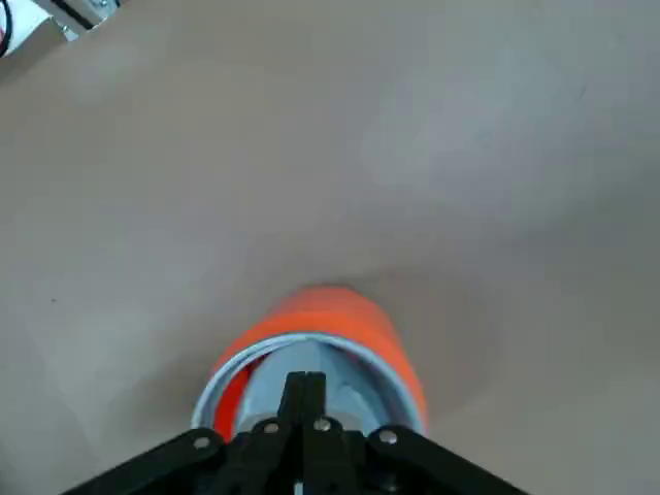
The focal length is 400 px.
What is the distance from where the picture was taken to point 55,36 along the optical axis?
0.49m

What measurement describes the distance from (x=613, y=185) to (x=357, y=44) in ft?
1.12

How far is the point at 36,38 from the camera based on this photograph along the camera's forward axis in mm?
487

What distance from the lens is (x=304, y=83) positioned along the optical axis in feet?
1.56

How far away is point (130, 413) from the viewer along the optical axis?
496mm

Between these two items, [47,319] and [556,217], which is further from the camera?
[47,319]

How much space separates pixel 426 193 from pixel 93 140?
0.41 m

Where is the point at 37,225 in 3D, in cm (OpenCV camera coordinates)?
(-36.7, -3.0, 49.5)

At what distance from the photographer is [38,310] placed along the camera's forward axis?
1.632 ft

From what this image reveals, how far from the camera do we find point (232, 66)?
480 mm

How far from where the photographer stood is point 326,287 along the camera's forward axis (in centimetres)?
48.1

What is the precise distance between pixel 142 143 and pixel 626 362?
2.088ft

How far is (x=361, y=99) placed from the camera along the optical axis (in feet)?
1.56

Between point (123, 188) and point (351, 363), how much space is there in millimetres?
424

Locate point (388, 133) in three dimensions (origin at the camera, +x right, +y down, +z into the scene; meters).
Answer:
(0.068, -0.138, 0.474)

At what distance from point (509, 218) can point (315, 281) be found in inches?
9.55

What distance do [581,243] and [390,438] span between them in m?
0.46

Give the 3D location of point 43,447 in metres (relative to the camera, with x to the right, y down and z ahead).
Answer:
(-0.364, 0.250, 0.502)

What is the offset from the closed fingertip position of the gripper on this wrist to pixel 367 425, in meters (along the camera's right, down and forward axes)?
(0.024, 0.022, 0.017)

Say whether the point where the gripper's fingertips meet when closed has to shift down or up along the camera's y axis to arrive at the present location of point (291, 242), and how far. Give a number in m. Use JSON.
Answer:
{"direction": "up", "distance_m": 0.062}

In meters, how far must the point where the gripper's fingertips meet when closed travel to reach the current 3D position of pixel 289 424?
0.04

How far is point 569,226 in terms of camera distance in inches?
18.36

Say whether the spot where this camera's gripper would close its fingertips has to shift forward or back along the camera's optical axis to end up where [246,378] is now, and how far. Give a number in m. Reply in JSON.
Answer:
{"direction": "forward", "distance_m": 0.036}
